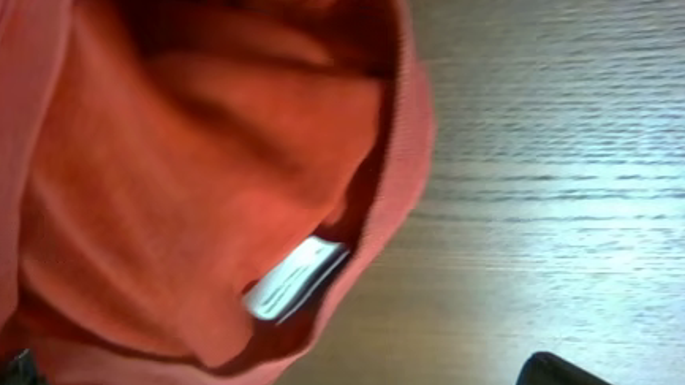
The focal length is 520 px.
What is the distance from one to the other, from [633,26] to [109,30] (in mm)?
153

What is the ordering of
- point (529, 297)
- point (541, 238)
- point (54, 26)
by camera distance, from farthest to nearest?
point (529, 297)
point (541, 238)
point (54, 26)

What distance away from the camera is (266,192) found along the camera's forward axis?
0.136 meters

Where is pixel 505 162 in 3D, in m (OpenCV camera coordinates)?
(0.060, -0.011, 0.199)

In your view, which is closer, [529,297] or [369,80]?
[369,80]

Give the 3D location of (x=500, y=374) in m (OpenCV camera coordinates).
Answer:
(0.080, 0.094, 0.276)

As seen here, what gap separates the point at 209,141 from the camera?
0.418ft

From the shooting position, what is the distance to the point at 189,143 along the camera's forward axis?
126mm

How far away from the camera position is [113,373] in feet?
0.550

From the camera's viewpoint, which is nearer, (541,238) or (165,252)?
(165,252)

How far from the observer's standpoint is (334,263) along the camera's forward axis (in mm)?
158

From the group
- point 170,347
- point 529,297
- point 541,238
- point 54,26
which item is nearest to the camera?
point 54,26

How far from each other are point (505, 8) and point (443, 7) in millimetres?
19

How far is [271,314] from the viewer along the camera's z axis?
0.161 metres

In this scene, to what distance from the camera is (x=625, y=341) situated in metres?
0.254

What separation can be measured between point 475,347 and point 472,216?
85 millimetres

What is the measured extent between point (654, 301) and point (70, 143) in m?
0.239

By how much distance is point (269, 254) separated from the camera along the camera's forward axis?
149 millimetres

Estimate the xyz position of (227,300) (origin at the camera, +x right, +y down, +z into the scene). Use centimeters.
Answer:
(-3.5, 3.3, 15.3)

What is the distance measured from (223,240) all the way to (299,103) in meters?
0.043

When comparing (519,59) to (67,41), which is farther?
(519,59)

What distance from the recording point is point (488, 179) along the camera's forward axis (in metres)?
0.205

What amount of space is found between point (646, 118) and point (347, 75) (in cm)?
10.9
